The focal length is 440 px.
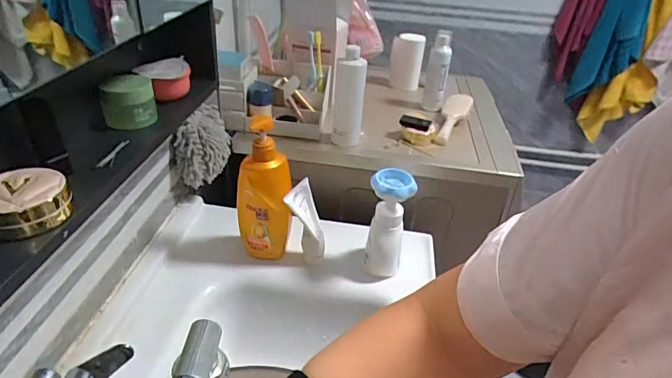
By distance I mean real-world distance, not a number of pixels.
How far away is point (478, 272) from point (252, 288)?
55.0 cm

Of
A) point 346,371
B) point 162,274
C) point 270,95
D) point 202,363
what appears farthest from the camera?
point 270,95

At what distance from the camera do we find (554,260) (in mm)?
253

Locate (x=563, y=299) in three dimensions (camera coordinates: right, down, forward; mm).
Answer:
(131, 64, 253)

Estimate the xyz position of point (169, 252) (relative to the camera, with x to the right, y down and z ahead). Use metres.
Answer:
(-0.297, 0.114, 0.786)

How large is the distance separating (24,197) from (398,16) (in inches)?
65.66

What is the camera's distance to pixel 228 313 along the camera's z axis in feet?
2.499

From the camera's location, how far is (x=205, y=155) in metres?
0.832

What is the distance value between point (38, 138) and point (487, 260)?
432mm

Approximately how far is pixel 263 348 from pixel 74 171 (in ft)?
1.490

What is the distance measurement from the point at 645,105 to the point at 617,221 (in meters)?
2.425

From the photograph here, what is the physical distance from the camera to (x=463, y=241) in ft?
3.125

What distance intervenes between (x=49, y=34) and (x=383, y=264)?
2.168 meters

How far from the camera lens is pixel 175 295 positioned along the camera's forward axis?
2.421ft

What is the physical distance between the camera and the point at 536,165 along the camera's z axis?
2420 millimetres

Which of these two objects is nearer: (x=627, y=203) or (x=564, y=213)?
(x=627, y=203)

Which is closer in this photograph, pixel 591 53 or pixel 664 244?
pixel 664 244

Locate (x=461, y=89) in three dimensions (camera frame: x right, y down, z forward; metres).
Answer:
(0.393, -0.309, 1.369)

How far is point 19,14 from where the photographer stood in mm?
2063

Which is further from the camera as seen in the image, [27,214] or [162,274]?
[162,274]

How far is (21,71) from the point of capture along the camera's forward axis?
229.9cm

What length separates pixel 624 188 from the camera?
0.222m

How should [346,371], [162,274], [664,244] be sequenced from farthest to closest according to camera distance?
[162,274]
[346,371]
[664,244]
